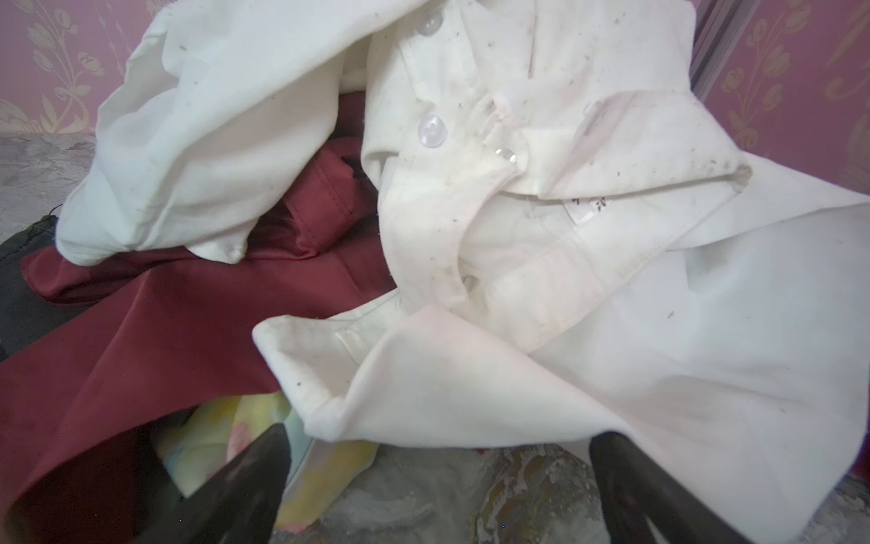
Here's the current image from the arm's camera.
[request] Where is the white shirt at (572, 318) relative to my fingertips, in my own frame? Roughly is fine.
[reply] Roughly 6 cm to the right, 1 cm up and 5 cm forward.
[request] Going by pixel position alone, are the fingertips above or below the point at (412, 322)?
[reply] The fingertips appear below the point at (412, 322) in the camera image.
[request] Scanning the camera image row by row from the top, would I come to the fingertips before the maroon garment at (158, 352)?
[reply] No.
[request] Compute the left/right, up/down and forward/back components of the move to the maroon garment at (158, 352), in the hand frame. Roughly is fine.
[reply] 10 cm to the left, 1 cm up and 3 cm forward, gripper frame.
